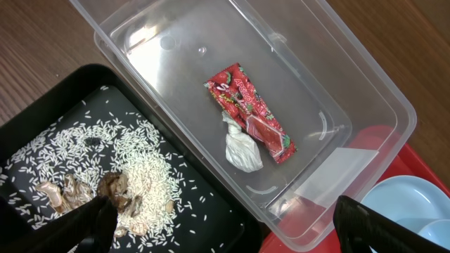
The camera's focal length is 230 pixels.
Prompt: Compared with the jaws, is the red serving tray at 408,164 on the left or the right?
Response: right

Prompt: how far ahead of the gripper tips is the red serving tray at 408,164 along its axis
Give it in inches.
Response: 7.9 inches

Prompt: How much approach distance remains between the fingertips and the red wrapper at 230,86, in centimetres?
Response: 20.2 centimetres

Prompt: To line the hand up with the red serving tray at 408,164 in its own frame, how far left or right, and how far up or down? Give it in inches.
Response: 10.5 inches right, 4.8 inches down

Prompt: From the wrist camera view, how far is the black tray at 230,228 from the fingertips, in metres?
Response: 0.202 metres

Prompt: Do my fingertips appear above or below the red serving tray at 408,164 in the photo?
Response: below

